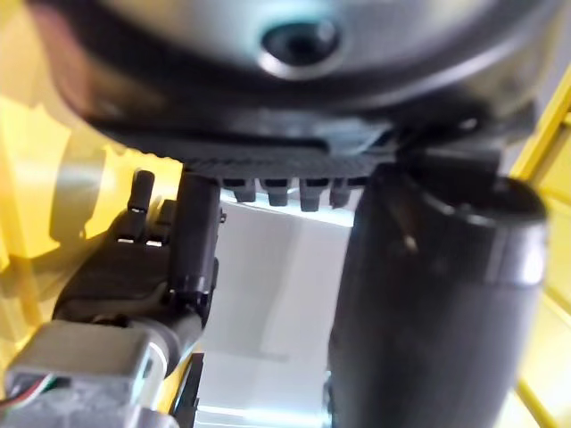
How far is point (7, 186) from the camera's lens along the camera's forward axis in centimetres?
10.4

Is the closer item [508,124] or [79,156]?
[508,124]

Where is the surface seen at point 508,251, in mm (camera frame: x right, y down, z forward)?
(33, 4, 42)

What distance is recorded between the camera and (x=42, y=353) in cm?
9.8

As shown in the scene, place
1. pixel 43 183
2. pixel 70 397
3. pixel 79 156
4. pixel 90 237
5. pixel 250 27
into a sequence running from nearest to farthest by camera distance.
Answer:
1. pixel 250 27
2. pixel 70 397
3. pixel 43 183
4. pixel 79 156
5. pixel 90 237

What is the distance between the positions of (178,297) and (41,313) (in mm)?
71

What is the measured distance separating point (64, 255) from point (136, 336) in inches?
2.97

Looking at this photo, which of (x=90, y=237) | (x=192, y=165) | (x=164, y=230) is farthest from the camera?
(x=164, y=230)

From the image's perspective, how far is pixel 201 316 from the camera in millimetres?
167

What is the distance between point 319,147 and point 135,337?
0.112 metres

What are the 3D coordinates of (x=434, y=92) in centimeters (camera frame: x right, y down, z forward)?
(2.3, -2.3, 4.5)

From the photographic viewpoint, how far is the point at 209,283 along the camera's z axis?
156 mm

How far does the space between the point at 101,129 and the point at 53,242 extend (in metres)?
0.122

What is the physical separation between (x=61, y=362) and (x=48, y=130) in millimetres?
98

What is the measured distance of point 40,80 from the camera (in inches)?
4.21

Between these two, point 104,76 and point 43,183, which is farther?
point 43,183

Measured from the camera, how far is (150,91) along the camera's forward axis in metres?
0.046

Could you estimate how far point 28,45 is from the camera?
9.7 centimetres

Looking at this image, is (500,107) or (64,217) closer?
(500,107)

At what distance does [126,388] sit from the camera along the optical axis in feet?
0.325

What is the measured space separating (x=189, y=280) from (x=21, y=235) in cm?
7.5

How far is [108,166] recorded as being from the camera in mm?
171

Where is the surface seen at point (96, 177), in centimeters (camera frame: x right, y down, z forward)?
(-12.1, -3.1, 16.0)
